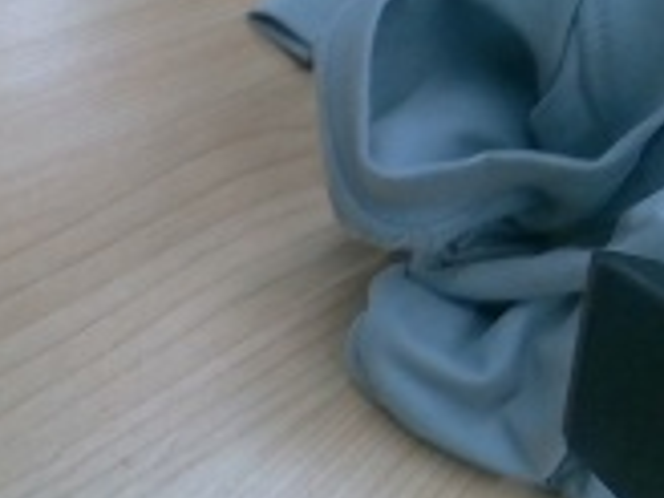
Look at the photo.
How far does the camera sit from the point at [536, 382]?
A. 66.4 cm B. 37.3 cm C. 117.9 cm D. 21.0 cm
D. 21.0 cm
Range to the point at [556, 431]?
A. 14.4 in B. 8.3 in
B. 8.3 in
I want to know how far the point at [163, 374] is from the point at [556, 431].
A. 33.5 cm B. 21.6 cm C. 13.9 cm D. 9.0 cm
D. 9.0 cm
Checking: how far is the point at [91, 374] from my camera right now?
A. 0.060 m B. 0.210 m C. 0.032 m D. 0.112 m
B. 0.210 m
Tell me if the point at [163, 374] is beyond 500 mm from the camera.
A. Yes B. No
B. No
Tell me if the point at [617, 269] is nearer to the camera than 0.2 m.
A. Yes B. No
A. Yes
